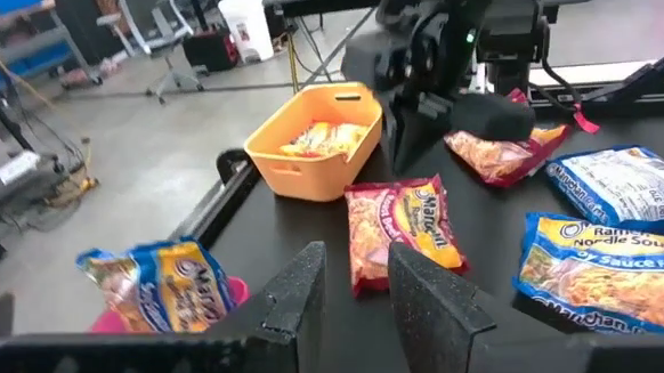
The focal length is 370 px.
From the camera's point of view, which is nearer: the spot at pixel (80, 132) or the spot at pixel (40, 300)? Return JSON.

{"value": "spot at pixel (40, 300)"}

At what distance from the camera does the spot at pixel (9, 196) appear? (in feet) Roughly is fine. Return JSON.

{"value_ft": 8}

I'm wondering how far the spot at pixel (9, 196) is from the spot at pixel (80, 132). (in feet) Roughly is fine. Return JSON.

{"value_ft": 3}

Distance from camera: which is greater, the spot at pixel (64, 76) or the spot at pixel (642, 148)? Return JSON.

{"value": "spot at pixel (64, 76)"}

